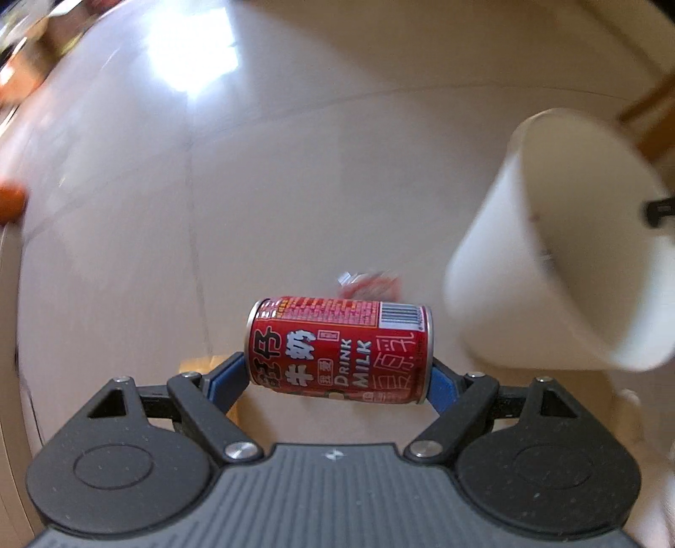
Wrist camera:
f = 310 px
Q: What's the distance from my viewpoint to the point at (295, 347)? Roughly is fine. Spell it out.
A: thirteen centimetres
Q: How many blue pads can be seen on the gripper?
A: Two blue pads
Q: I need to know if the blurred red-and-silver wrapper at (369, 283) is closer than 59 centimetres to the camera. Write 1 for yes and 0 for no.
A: 1
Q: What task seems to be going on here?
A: A red drink can is being picked up, perhaps to go into the white bin.
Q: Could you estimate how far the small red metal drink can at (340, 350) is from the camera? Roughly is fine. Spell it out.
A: twelve centimetres
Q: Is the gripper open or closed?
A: It is closed on something, with its jaws held apart by what it grips.
